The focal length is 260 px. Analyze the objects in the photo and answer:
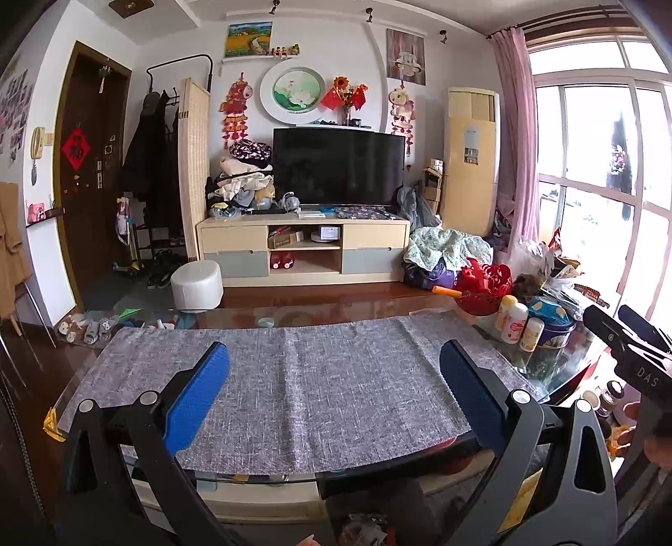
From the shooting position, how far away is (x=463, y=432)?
0.338 m

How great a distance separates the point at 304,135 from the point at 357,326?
169.9 centimetres

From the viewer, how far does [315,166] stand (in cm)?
191.1

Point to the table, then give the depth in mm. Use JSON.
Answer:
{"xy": [294, 477], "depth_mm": 276}

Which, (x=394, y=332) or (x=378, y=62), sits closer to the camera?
(x=394, y=332)

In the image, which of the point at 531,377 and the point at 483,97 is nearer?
the point at 531,377

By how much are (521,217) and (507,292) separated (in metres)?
1.379

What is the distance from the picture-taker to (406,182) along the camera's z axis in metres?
2.188

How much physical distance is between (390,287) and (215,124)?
193.9 centimetres

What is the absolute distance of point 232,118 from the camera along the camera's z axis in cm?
175.7

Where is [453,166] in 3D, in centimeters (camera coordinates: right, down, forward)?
(96.2, -85.5, 186.8)

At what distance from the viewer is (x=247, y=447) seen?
1.030ft

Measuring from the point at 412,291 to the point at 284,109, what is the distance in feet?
5.808

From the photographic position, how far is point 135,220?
171.5 centimetres

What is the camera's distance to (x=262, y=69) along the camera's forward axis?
1.635 meters

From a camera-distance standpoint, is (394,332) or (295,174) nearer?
(394,332)

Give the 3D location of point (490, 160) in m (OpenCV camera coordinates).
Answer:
(1.227, -0.878, 1.667)

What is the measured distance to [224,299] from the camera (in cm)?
154.6
